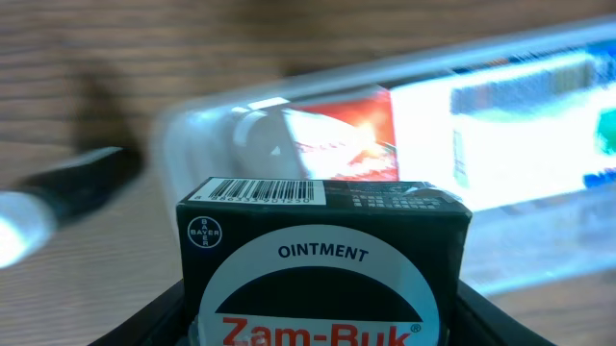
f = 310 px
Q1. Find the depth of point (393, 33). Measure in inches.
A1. 8.8 in

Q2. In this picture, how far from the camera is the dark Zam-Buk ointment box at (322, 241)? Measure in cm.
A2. 6.3 cm

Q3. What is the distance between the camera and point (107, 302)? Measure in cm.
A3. 26.8 cm

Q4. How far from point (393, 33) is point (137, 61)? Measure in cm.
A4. 18.2 cm

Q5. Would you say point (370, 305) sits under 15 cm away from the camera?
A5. Yes

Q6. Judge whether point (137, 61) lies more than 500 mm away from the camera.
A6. No

